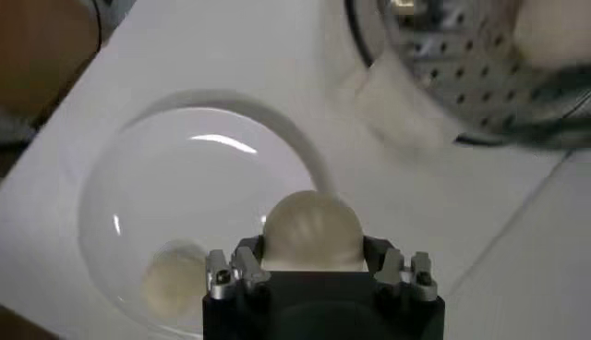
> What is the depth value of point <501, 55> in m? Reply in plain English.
Approximately 0.280m.
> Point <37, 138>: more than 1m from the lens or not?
no
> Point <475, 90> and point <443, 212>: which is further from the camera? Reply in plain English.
point <443, 212>
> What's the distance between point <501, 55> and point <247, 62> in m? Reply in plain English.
~0.286m
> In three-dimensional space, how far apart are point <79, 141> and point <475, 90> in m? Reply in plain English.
The distance is about 0.471m.
